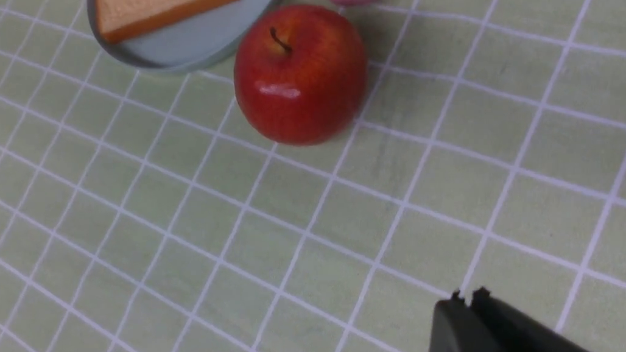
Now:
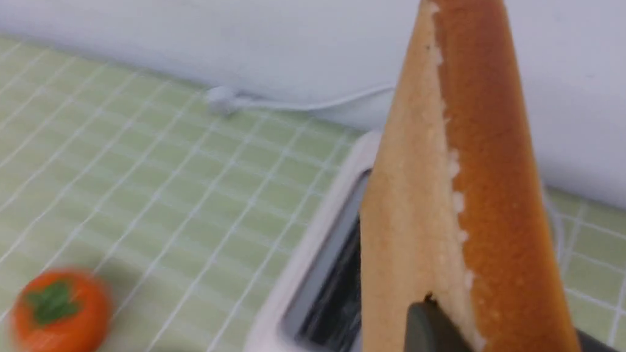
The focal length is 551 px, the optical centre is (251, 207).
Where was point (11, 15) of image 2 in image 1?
out of view
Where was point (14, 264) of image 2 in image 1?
out of view
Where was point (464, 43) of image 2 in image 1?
out of view
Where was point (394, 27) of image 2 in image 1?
out of view
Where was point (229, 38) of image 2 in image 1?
out of view
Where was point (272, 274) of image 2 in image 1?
out of view
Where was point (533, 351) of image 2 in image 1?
on the gripper
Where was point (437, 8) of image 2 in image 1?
out of view
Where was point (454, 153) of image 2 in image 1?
out of view
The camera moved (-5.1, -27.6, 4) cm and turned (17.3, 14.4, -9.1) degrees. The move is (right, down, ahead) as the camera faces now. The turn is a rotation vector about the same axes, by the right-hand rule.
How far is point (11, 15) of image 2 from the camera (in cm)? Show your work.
Same point in image 1: out of view, so can't triangulate
Depth by eye: about 81.0 cm
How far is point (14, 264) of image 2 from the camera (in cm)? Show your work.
Same point in image 1: out of view, so can't triangulate
Depth by eye: about 56.8 cm
